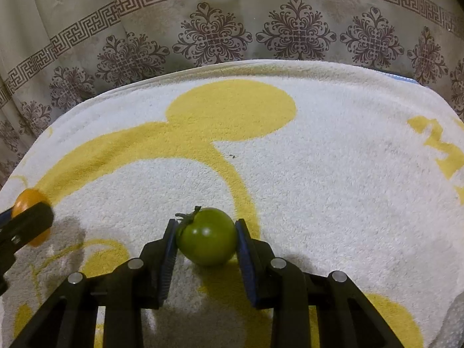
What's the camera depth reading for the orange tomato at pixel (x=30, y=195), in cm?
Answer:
The depth is 10.6cm.
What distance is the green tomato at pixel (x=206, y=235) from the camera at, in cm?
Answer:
Close to 10.1cm.
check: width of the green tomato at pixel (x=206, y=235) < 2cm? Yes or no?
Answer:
no
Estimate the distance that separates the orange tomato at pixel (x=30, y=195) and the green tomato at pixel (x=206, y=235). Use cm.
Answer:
The distance is about 12.6cm.
